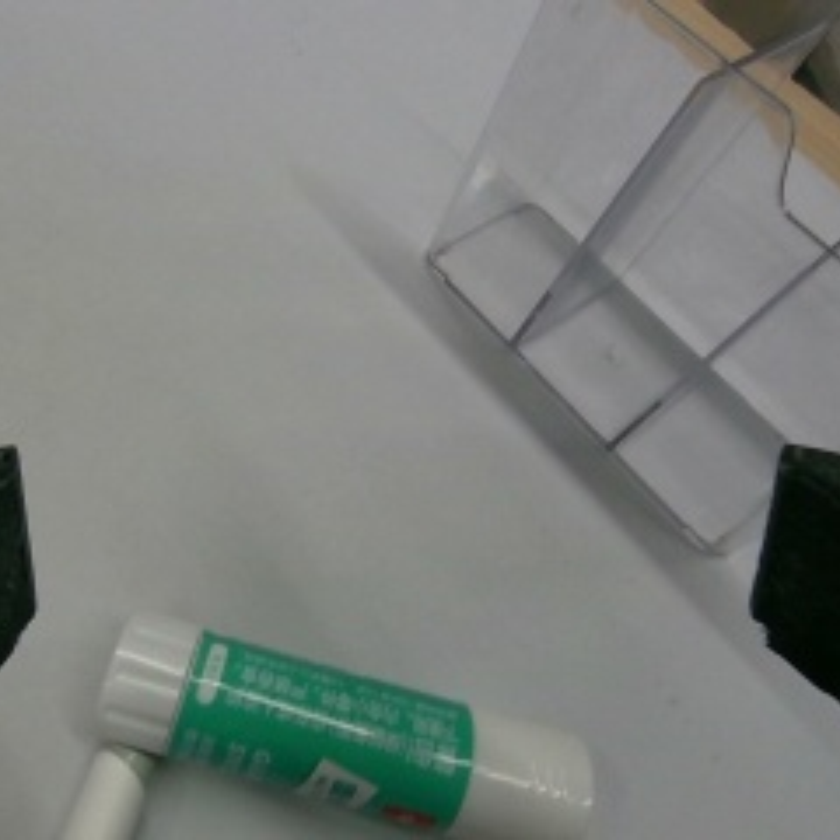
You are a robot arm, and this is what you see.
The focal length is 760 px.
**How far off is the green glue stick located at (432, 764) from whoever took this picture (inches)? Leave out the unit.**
5.7

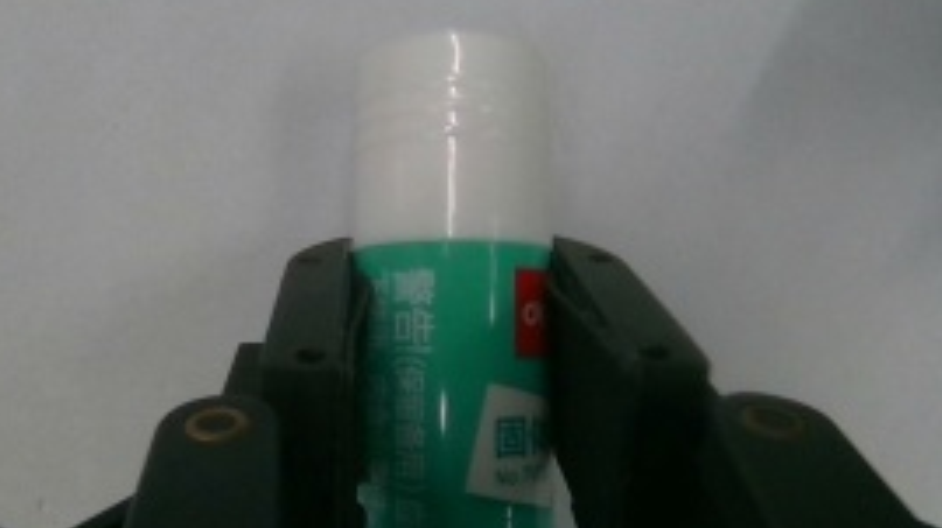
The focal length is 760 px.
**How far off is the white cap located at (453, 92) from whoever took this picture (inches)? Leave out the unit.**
3.1

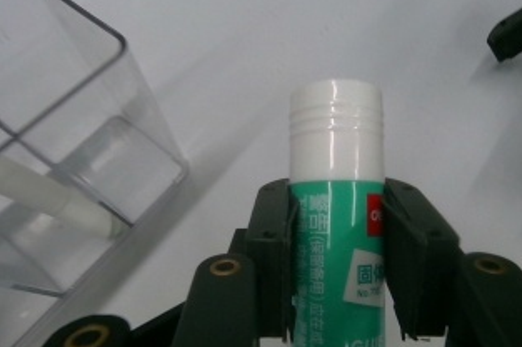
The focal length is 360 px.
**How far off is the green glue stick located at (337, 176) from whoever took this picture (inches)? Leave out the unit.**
3.1

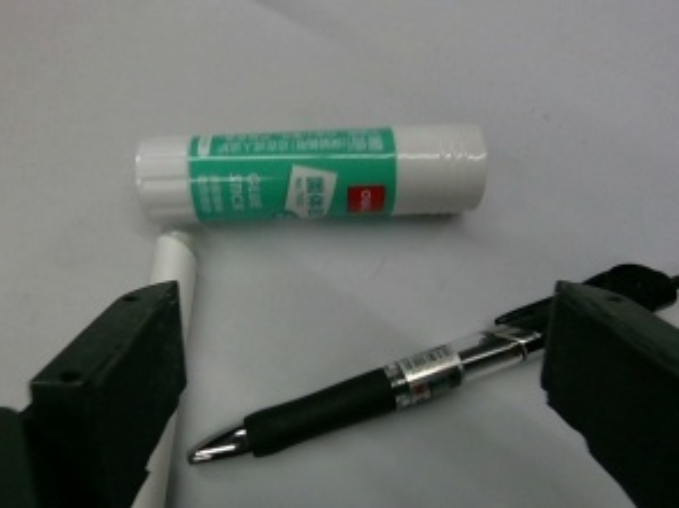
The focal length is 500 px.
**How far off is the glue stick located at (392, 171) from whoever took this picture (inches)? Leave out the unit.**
5.4

